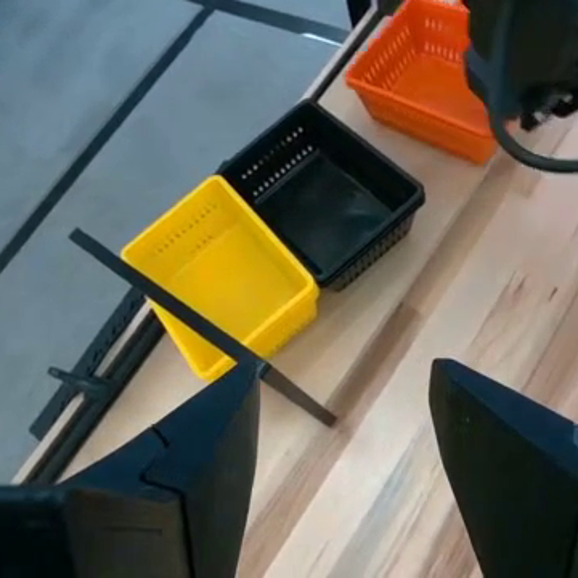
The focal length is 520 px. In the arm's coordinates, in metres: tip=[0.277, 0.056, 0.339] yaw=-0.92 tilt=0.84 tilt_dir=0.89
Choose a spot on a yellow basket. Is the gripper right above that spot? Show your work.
Yellow basket: at (227, 281)
Where the gripper would land: (421, 506)
Gap right in the image ≈ -0.156 m
Gap up in the image ≈ 0.194 m
Image right, in the arm's axes = (cos(yaw), sin(yaw)) = (cos(-0.92), sin(-0.92)) = (0.606, -0.796)
Image up, in the arm's axes = (-sin(yaw), cos(yaw)) = (0.796, 0.606)
Move = gap right × image right + gap up × image up = -0.156 × (0.606, -0.796) + 0.194 × (0.796, 0.606) = (0.060, 0.242) m
Goal = tip + move = (0.277, 0.056) + (0.060, 0.242) = (0.337, 0.298) m
Length of the move = √(0.060² + 0.242²) = 0.249 m
Lined up (within 0.02 m)? 0.249 ≥ 0.02, so no
